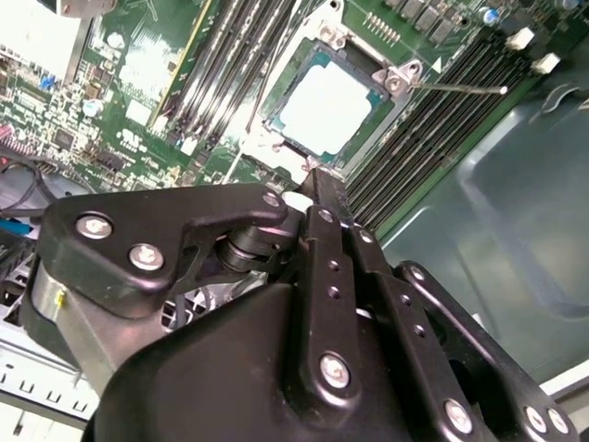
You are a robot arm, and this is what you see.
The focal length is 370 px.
what is distance of the spot at <428, 210> to the camera
Roughly is fine. 0.25 m
what is distance of the spot at <394, 170> to the camera
Roughly is fine. 0.24 m
what is distance of the spot at <208, 201> to the camera
Roughly is fine. 0.10 m
what is distance of the spot at <458, 336> to the camera
Roughly is fine. 0.11 m
what is distance of the spot at <444, 279> to the camera
Roughly is fine. 0.20 m
what is distance of the spot at <519, 241> to the camera
Roughly is fine. 0.17 m
Checking: how far is the spot at <89, 276> from my camera right now? Roughly is fine. 0.07 m
What distance separates the spot at <394, 170> from the spot at <444, 279>? Roughly is fine. 0.08 m
